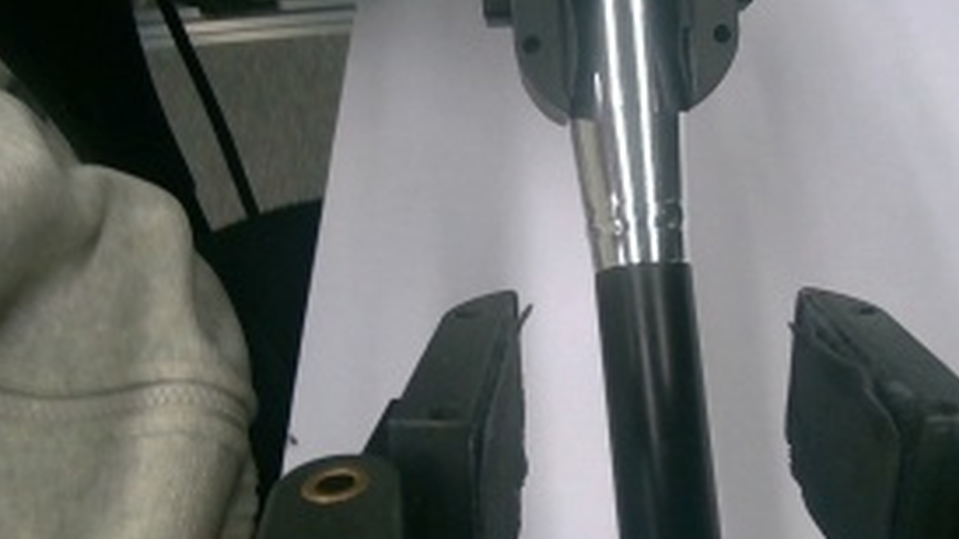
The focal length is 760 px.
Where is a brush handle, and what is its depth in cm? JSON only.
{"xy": [645, 292], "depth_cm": 10.3}
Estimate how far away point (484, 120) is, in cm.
26.7
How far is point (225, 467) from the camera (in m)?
0.241
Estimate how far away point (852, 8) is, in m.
0.286
